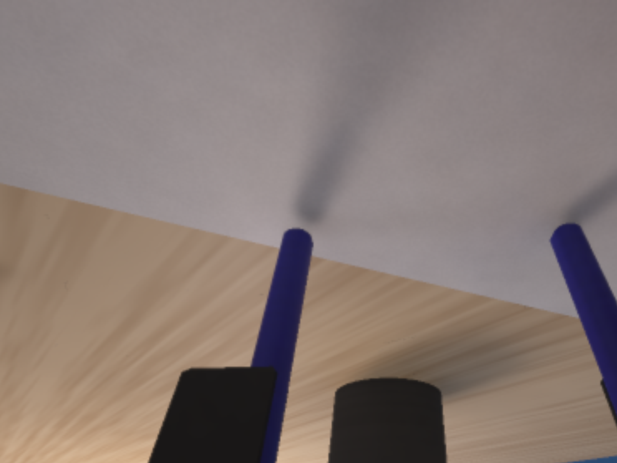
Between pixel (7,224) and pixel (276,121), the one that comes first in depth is pixel (276,121).
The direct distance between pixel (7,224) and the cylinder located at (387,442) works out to 159 millimeters.
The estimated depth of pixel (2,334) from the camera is 185 millimeters.
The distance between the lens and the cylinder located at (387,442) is 169 millimeters.
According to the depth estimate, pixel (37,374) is 224 millimeters from the camera.
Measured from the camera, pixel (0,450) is 400 millimeters away.
